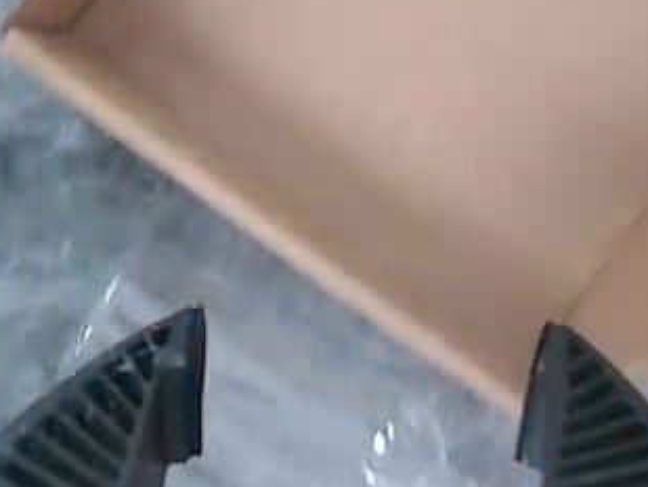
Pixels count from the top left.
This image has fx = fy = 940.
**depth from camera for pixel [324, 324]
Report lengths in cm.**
25.7

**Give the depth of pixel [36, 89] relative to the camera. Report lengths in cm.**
24.4

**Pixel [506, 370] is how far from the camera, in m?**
0.220

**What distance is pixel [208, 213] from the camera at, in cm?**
25.1

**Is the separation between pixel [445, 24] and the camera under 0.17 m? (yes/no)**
no

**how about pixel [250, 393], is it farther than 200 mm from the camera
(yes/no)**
yes

